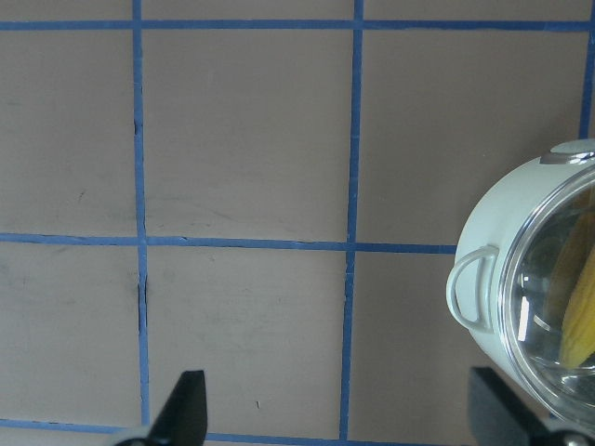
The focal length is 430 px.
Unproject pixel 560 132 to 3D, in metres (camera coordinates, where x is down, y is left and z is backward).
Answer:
(-0.095, -0.273, -0.453)

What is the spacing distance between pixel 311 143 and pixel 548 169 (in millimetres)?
228

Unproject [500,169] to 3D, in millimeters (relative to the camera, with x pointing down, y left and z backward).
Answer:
(-56, -213, -461)

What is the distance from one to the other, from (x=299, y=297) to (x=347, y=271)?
6.2 centimetres

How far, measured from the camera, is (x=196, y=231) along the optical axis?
0.488m

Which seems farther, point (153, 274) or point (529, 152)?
point (153, 274)

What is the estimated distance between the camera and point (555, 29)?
1.449ft

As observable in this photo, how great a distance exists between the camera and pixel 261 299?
0.493 m

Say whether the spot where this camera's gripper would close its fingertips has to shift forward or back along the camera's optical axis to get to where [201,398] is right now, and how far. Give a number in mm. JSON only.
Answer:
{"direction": "back", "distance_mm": 21}

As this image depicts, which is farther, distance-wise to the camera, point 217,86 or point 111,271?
point 111,271

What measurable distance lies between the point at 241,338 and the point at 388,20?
38.6 cm

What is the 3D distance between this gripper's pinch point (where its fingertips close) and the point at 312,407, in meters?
0.378

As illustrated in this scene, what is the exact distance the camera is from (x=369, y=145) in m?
0.466

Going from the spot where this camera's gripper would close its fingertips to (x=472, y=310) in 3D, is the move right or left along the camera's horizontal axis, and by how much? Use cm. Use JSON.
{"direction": "right", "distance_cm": 13.7}

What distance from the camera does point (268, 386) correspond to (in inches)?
19.85

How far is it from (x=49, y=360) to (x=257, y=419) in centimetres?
26.1

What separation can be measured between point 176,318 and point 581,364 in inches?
16.62

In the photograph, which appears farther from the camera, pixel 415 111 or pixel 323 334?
pixel 323 334

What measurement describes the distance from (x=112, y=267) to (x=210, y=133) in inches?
7.63

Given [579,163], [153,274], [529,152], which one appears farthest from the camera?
[153,274]

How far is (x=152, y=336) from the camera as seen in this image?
0.506 meters

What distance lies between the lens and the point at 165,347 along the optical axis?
1.662ft

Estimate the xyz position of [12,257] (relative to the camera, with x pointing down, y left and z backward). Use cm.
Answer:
(4.2, 34.1, -50.5)

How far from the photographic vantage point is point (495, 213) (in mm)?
382

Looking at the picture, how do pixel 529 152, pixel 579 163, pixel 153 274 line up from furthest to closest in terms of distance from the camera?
pixel 153 274, pixel 529 152, pixel 579 163

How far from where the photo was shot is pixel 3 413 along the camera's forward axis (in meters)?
0.530

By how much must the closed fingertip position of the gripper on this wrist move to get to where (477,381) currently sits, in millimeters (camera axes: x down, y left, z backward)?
(-7, -45, 22)
